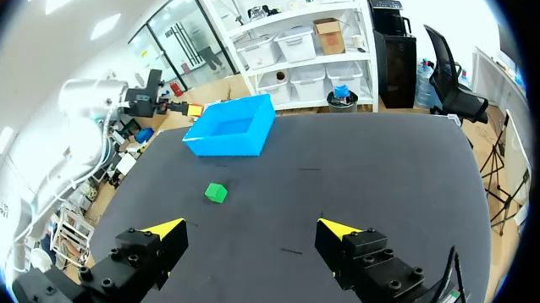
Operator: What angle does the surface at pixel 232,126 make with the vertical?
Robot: 87 deg
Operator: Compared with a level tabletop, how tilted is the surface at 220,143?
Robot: 89 deg
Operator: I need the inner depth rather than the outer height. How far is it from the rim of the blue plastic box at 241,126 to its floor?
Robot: 70 mm
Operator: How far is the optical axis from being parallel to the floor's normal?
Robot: 48 deg
